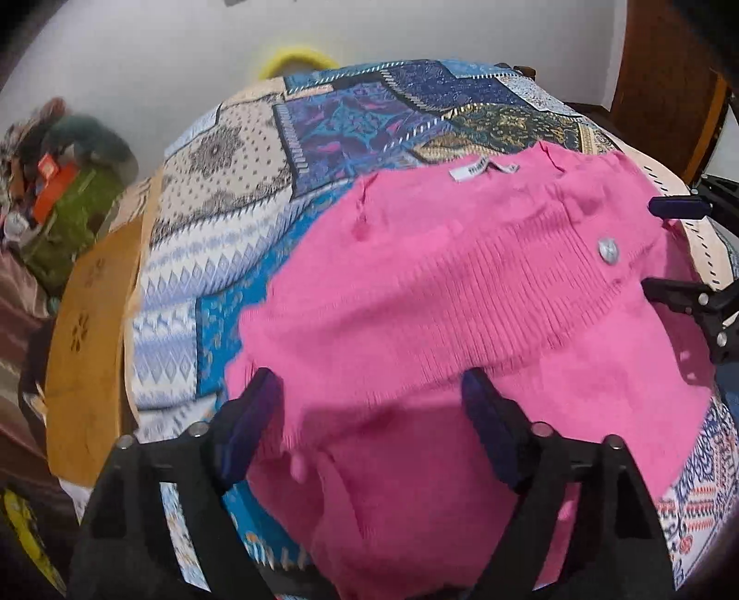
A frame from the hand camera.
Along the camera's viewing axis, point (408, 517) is 8.6cm out.
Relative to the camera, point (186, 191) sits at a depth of 33.4cm.
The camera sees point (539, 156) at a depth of 18.6cm.
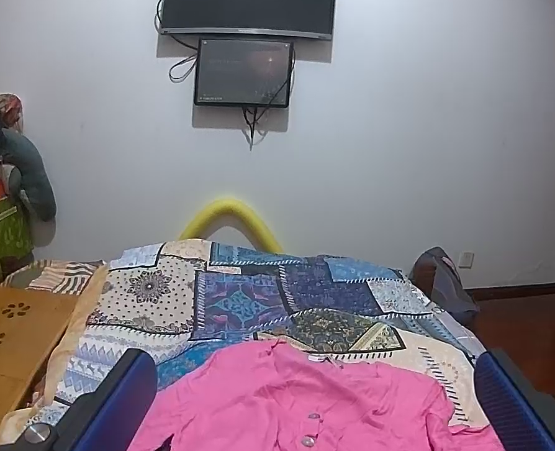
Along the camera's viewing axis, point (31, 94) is 147.9cm out.
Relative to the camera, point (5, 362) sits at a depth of 57.2cm.
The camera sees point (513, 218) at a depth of 188.3cm.
